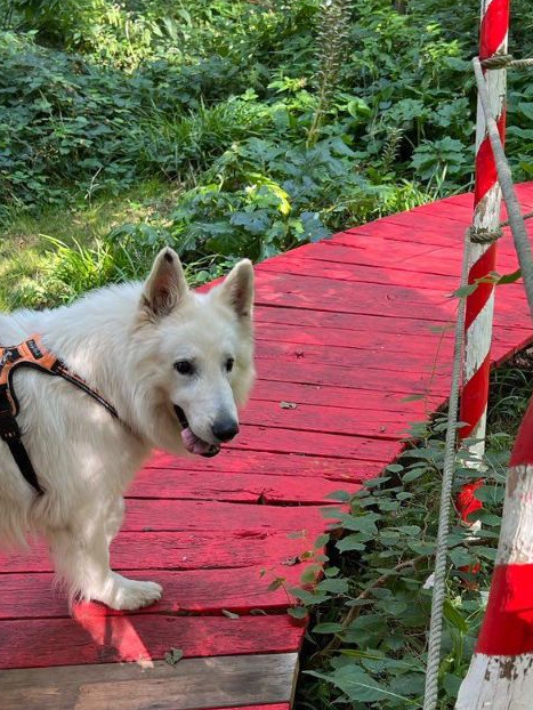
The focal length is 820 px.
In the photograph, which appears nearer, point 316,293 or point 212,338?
point 212,338

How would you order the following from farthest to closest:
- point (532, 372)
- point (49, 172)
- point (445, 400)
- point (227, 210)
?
point (49, 172)
point (227, 210)
point (532, 372)
point (445, 400)

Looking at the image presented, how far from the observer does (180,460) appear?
142 inches

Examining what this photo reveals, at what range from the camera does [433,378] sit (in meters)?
4.01

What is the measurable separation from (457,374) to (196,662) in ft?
4.06

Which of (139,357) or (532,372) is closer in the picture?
(139,357)

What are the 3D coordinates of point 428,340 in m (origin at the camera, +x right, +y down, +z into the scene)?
(0.87, -0.07, 4.44)

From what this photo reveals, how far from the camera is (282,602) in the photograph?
8.77 feet

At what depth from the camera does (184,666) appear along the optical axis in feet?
7.91

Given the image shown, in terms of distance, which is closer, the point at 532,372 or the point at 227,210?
the point at 532,372

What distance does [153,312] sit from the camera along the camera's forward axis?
2616 mm

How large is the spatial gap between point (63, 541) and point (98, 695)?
48 centimetres

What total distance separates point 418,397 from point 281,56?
21.8 feet

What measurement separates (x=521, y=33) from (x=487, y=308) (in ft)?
24.0

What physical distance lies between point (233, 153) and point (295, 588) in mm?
4932

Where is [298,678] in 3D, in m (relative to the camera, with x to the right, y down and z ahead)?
(0.10, 1.04, 2.53)

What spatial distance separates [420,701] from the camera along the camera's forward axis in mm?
1904

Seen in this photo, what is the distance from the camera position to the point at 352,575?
3.14m

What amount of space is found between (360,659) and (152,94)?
24.6ft

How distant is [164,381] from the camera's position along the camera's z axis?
2.54 m

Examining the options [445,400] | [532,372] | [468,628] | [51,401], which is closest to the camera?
[468,628]

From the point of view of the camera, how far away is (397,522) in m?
3.19

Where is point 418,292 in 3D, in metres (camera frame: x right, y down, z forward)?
(0.90, -0.36, 4.96)
